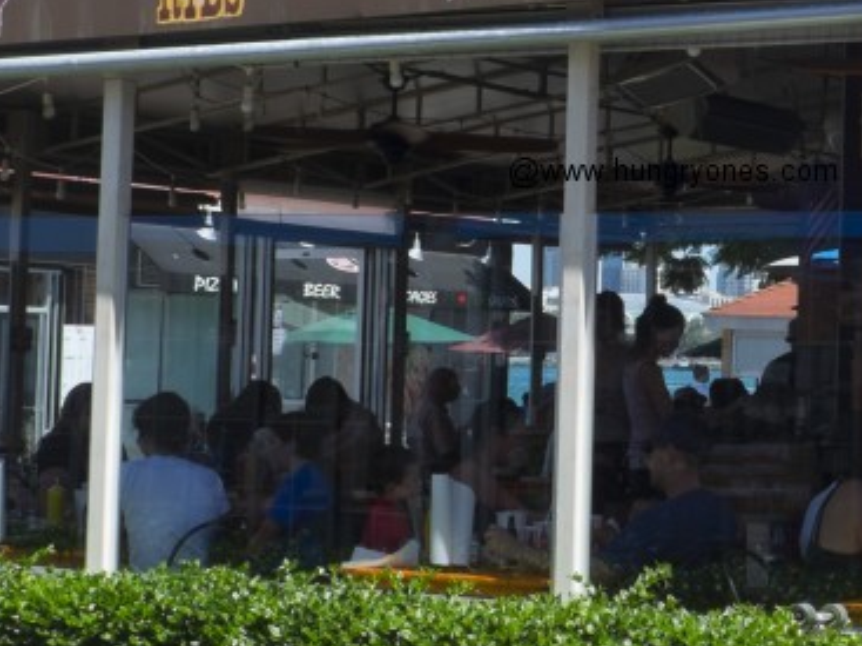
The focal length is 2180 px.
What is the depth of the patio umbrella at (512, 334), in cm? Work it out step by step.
Endpoints: (452, 346), (558, 346)
Real span ~ 38.6 cm
Span in the image = 558 - 452 = 106 px
Depth = focal length * real span / span in the image = 2180 * 38.6 / 106 = 793.8 cm
